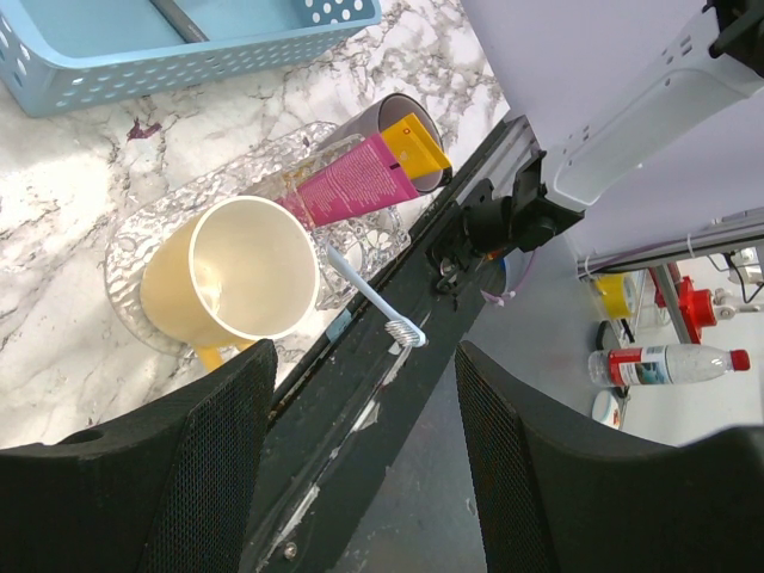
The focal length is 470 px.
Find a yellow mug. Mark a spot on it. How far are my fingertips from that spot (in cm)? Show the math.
Where the fingertips would meet: at (364, 351), depth ~ 14.9 cm
Yellow mug: at (234, 279), depth ~ 33.0 cm
Ahead = object depth - fingertip depth = 33.0 - 14.9 = 18.1 cm
Right of the fingertips ~ -10.0 cm
Down from the fingertips ~ -2.8 cm
Distance = sqrt(ahead**2 + right**2 + down**2) = sqrt(18.1**2 + (-10.0)**2 + (-2.8)**2) = 20.9 cm
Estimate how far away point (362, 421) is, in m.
0.428
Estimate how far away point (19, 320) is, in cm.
25.9
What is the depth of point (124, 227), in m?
0.308
